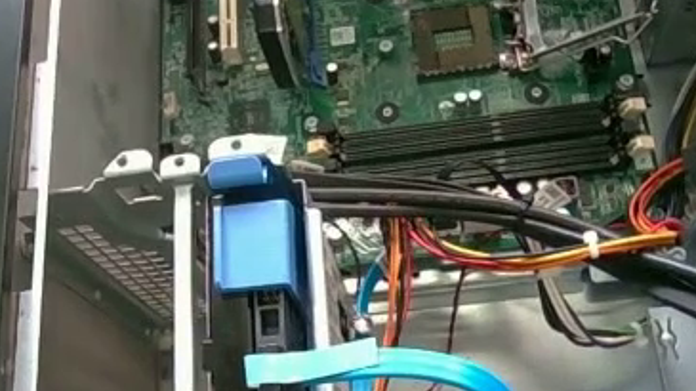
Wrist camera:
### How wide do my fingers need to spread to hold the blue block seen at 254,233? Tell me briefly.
The blue block seen at 254,233 is roughly 24 millimetres across.

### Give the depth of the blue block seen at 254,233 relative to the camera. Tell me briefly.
The blue block seen at 254,233 has a depth from the camera of 218 millimetres.

